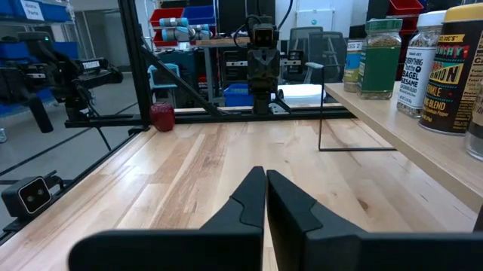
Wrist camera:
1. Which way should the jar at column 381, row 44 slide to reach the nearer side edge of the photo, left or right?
Right.
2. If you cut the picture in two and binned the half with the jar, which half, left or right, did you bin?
Right.
